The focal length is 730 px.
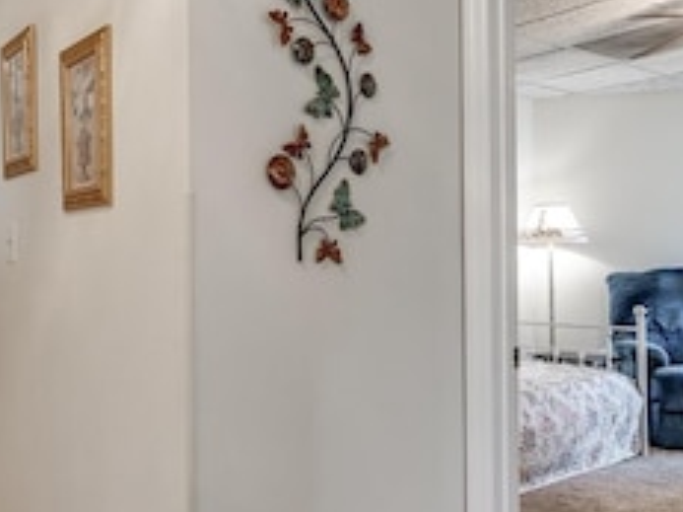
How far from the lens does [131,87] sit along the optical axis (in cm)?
155

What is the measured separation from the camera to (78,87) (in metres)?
1.74

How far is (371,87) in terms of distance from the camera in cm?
174

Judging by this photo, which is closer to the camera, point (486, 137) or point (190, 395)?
point (190, 395)

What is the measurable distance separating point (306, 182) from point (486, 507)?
37.6 inches

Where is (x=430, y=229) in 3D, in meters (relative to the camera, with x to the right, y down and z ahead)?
(0.19, -0.06, 1.88)

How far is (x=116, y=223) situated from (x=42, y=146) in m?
0.50

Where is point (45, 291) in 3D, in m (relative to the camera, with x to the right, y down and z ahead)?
(-0.83, 0.10, 1.90)

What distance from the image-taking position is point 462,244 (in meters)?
1.97

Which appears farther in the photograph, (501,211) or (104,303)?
(501,211)

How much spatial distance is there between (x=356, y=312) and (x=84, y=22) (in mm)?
964

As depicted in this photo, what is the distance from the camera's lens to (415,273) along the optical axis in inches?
72.4

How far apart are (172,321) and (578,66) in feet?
14.1

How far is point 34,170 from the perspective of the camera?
195 cm

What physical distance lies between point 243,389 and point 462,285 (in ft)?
2.37

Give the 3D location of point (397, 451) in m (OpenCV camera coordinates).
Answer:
(0.11, 0.46, 1.78)

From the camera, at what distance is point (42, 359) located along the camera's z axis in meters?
1.92

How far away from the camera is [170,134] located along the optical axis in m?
1.43

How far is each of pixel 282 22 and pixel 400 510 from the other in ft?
3.72

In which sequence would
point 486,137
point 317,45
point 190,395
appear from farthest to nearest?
point 486,137
point 317,45
point 190,395

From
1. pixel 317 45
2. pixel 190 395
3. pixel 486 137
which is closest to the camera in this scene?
pixel 190 395

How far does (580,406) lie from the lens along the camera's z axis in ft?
13.8

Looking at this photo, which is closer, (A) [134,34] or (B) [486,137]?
(A) [134,34]
